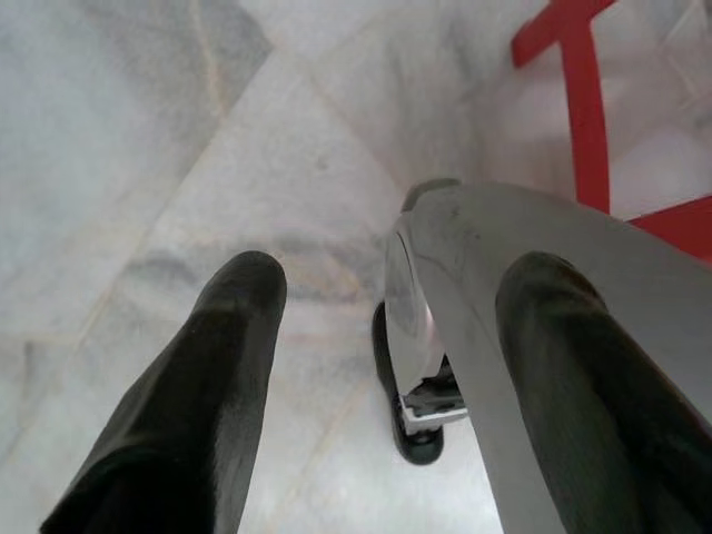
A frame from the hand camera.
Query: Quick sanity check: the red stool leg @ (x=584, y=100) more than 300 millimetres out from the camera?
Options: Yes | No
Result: Yes
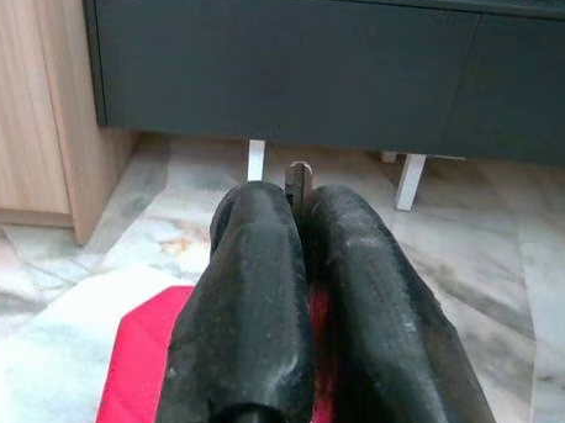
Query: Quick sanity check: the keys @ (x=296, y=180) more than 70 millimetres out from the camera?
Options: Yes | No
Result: Yes
